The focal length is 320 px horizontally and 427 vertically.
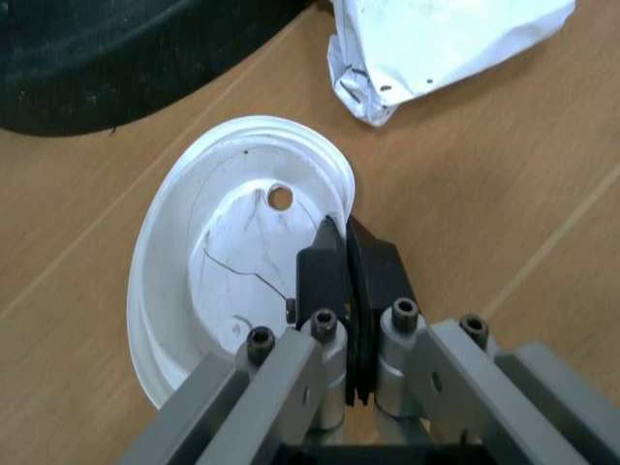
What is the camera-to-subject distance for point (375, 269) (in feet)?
0.36

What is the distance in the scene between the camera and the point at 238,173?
0.17 metres

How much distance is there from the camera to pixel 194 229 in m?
0.17

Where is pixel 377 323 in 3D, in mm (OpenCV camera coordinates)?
(23, 21, 104)

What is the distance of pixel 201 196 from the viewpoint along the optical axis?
0.17 m

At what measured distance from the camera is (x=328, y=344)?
0.09 metres

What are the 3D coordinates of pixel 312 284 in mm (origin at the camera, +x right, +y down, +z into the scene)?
(1, 12, 108)

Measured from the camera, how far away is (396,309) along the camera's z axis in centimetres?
9.6

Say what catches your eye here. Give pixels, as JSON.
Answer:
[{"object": "small white cup", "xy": [232, 262]}]

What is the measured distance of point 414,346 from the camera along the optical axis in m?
0.09

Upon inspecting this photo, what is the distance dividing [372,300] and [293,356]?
0.04m

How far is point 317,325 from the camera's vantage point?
0.09m
